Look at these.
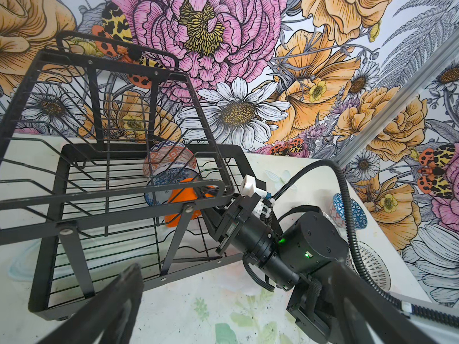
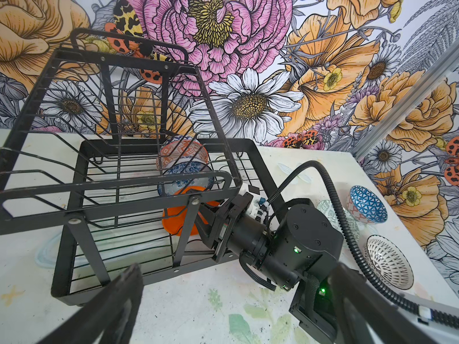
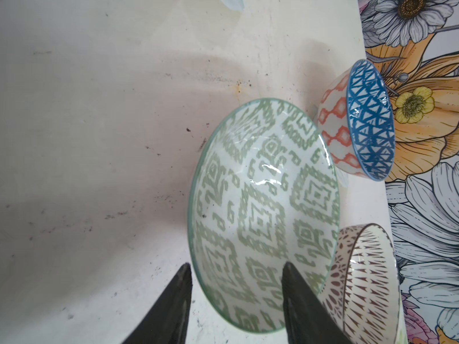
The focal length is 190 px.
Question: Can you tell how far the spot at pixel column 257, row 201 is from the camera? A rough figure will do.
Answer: 16 centimetres

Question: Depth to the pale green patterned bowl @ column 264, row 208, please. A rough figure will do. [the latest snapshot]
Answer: 16 centimetres

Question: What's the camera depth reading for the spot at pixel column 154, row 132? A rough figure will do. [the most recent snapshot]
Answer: 13 centimetres

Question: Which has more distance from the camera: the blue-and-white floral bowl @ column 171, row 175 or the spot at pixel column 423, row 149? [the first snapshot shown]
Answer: the spot at pixel column 423, row 149

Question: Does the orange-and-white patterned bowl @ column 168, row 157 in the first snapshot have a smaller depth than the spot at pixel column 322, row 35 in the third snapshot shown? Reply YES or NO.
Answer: NO

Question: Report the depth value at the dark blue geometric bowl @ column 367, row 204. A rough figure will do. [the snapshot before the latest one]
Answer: 59 centimetres

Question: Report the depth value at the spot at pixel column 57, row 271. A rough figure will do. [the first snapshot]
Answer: 33 centimetres

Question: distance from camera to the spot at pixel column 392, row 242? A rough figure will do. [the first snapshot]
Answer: 70 centimetres

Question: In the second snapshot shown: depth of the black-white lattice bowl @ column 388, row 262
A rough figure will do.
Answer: 48 centimetres

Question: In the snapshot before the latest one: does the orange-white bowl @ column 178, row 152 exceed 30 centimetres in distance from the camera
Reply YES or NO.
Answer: YES

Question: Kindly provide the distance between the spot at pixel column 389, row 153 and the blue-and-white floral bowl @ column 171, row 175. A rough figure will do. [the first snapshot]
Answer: 80 centimetres

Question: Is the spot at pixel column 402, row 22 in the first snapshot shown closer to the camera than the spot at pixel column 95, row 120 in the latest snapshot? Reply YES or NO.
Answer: NO

